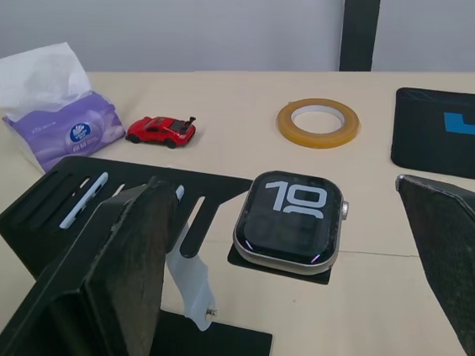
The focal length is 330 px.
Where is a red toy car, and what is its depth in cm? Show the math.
Pixel: (160, 131)
Edges: (128, 130), (194, 133)
Apparent span = √((194 - 128)² + (133 - 130)²) = 66 px
Physical span ≈ 9.8 cm
Distance from the camera = focal length × physical span / apparent span = 330 × 9.8 / 66 = 49.0 cm
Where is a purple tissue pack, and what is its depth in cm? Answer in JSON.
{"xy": [60, 121], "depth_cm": 42.1}
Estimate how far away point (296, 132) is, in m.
0.447
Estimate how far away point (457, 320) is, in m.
0.074
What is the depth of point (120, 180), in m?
0.153
